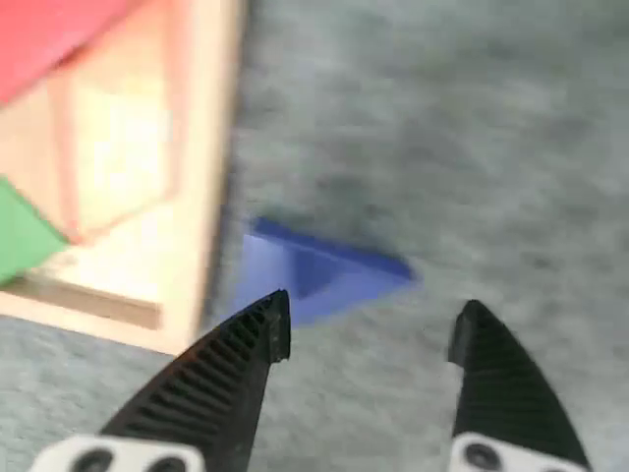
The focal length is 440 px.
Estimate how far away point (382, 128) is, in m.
0.109
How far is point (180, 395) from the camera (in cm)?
8.8
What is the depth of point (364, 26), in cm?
9.8
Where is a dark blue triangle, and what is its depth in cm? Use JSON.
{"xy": [318, 270], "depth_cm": 12.4}
